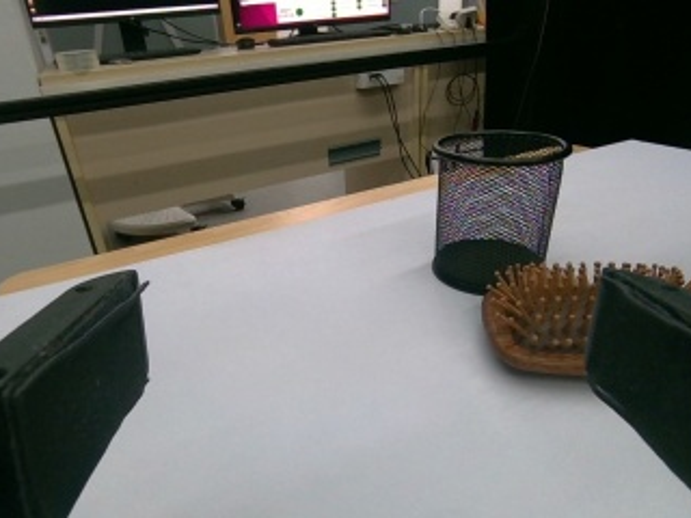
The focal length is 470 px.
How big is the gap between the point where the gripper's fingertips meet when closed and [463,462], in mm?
141

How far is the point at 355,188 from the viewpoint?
88.05 inches

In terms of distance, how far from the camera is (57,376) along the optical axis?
0.199 feet

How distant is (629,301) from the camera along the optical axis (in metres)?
0.08

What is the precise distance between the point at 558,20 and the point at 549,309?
1.42 m

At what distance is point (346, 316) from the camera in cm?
32.6

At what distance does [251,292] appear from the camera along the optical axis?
0.36m

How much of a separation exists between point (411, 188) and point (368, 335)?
0.34m

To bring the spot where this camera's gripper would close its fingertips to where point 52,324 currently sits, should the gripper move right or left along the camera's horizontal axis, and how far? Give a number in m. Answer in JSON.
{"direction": "left", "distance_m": 0.045}

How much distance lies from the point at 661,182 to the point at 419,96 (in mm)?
1270

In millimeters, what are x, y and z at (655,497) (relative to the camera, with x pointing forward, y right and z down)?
(197, 125, 97)

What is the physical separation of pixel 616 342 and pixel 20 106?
111.8 centimetres

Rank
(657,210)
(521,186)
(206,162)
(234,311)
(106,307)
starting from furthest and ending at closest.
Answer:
1. (206,162)
2. (657,210)
3. (234,311)
4. (521,186)
5. (106,307)

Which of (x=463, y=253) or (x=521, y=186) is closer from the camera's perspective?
(x=521, y=186)

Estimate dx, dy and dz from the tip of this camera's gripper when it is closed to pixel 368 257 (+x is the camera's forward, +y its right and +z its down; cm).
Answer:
(28.9, 1.7, -0.8)

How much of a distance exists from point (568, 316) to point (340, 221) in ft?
0.85

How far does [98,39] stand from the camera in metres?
1.75

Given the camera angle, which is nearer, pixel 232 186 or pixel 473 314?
pixel 473 314

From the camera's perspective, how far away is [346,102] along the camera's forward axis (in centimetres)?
157.1

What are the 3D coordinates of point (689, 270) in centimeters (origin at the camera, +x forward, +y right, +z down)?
(35.8, 25.1, 0.9)

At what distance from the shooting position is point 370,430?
0.23 metres

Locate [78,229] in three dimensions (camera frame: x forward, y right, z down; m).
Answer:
(1.297, -0.770, -0.084)

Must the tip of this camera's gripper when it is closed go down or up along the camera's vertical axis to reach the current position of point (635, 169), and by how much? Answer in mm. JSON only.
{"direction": "up", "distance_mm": 113}

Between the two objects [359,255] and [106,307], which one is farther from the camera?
[359,255]

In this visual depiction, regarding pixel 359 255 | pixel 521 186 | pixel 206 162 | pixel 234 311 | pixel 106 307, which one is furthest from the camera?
pixel 206 162

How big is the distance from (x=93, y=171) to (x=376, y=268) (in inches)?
47.31

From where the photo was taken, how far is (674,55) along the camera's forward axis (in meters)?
1.30
